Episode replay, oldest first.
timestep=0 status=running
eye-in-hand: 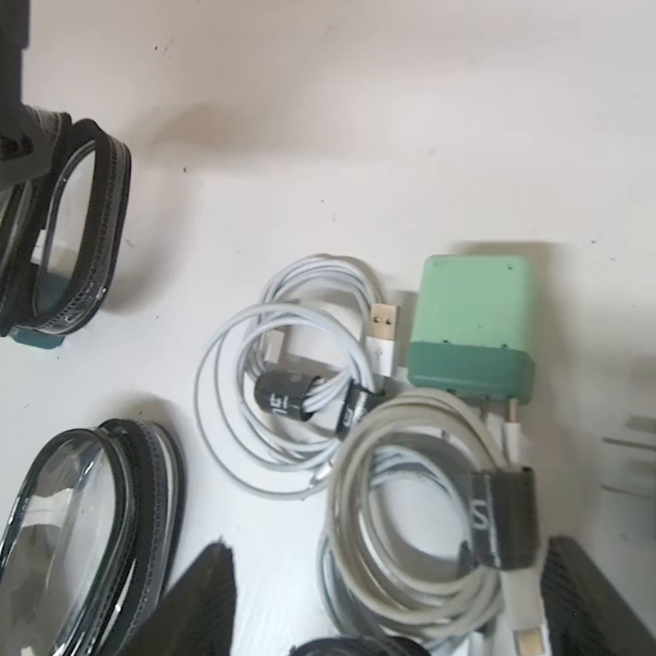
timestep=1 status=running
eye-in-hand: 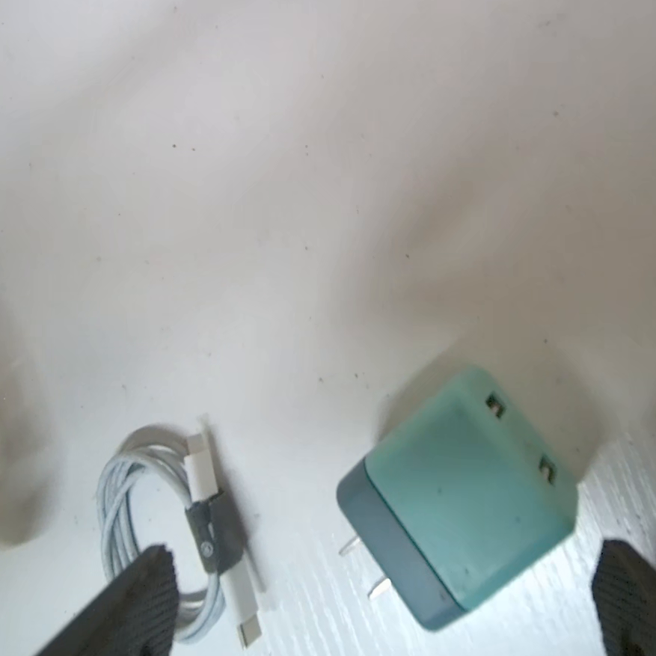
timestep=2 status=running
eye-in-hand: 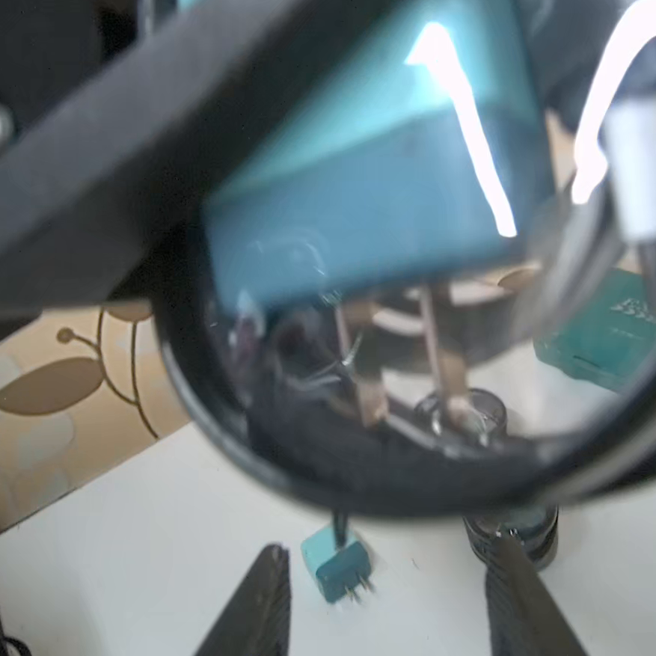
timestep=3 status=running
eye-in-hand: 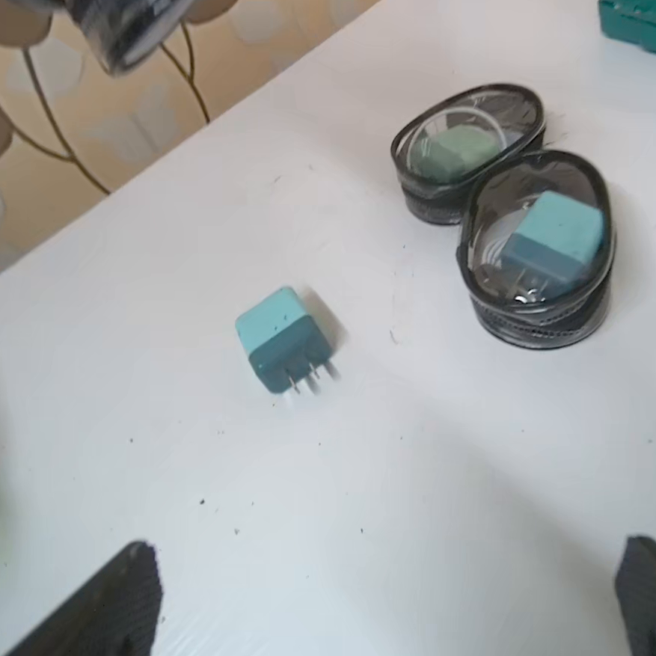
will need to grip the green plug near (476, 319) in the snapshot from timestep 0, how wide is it It's about 40 mm across.
